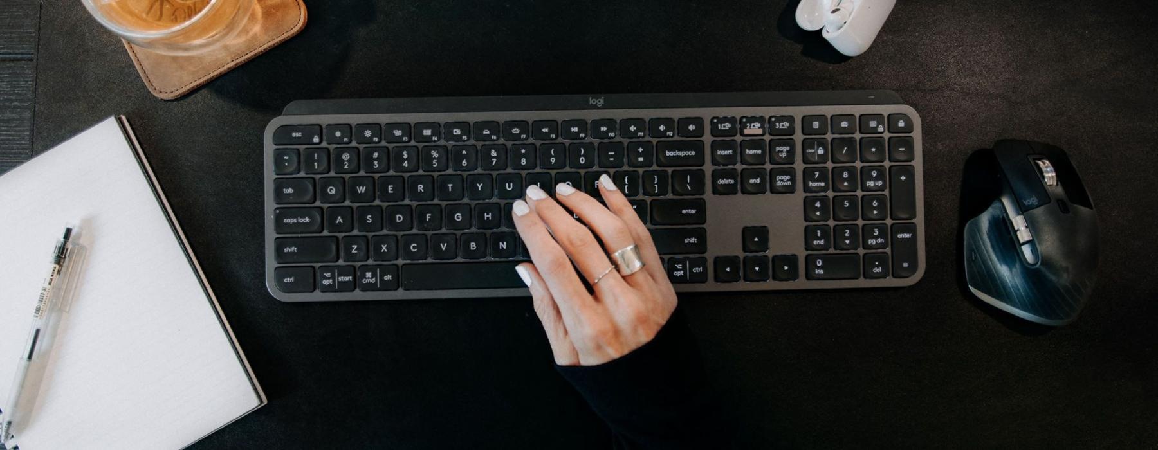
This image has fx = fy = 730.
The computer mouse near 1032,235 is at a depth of 467 millimeters.
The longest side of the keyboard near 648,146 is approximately 438 millimeters.
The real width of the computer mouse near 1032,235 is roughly 88 millimeters.
